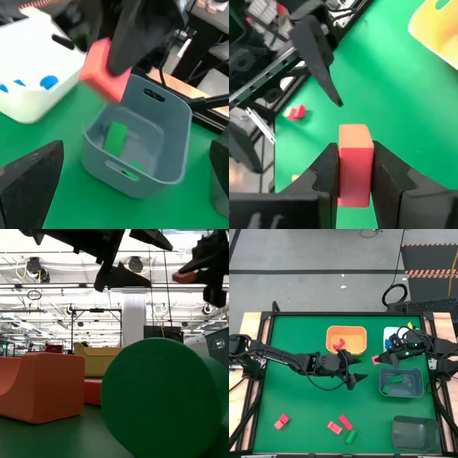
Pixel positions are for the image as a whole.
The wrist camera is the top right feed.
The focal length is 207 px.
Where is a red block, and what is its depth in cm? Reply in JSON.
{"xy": [354, 166], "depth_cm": 8.8}
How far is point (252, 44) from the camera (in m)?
0.193
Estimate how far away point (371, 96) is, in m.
0.412
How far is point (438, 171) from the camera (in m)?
0.258
